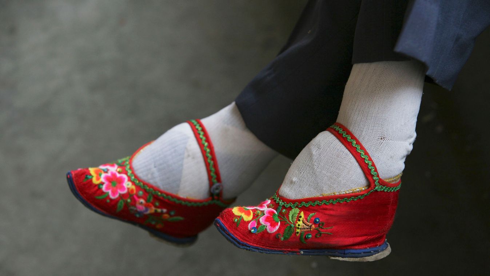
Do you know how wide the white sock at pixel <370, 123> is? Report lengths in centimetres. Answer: Approx. 6.1 cm.
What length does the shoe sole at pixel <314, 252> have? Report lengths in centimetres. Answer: Approx. 12.5 cm.
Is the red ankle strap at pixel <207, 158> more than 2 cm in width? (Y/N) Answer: N.
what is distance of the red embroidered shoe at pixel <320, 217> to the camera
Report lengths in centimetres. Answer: Approx. 50.0 cm.
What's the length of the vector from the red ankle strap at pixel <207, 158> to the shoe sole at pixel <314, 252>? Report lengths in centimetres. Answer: Approx. 13.7 cm.
